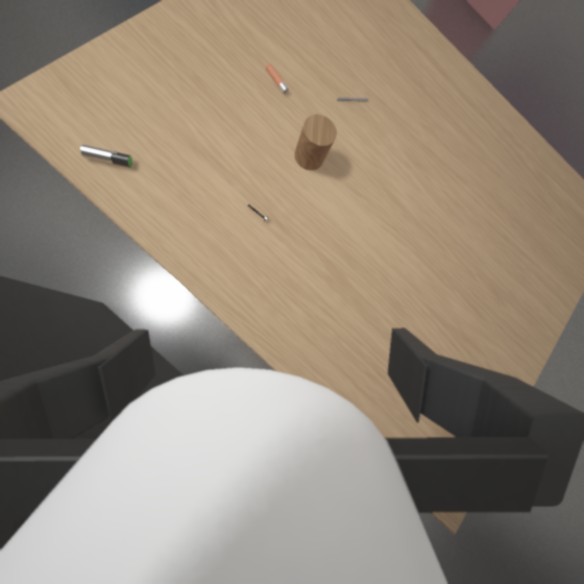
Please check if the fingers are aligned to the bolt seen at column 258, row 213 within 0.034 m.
nope
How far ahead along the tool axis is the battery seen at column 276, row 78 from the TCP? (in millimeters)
Around 340 mm forward.
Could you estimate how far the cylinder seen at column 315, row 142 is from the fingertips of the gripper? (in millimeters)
297 mm from the fingertips.
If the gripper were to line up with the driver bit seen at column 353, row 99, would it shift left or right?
Right for the driver bit seen at column 353, row 99.
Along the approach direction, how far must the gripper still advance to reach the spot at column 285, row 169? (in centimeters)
About 29 cm along the axis.
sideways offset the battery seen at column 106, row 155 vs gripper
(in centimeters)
Approximately 20 cm left.
